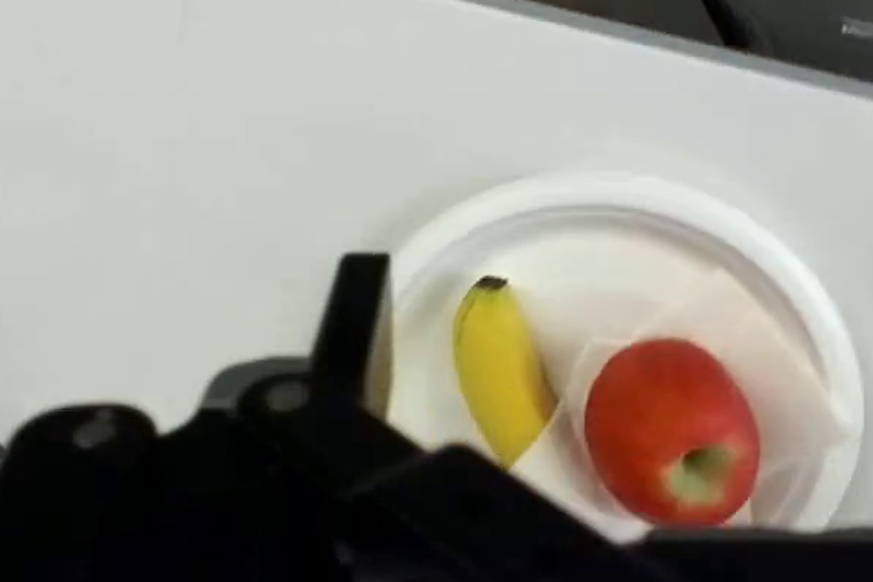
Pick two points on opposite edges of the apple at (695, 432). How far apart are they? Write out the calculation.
Actual span: about 6.9 cm
Endpoints: (583, 432), (760, 432)
Span in the image = 760 - 583 = 177 px
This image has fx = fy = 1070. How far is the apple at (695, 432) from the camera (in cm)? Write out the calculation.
Distance = focal length * actual span / span in the image = 1070 * 6.9 / 177 = 41.7 cm
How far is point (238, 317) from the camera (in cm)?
49.0
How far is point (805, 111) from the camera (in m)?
0.431
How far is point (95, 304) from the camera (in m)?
0.497
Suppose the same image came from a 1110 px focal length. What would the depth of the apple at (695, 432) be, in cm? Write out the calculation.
Distance = focal length * actual span / span in the image = 1110 * 6.9 / 177 = 43.3 cm
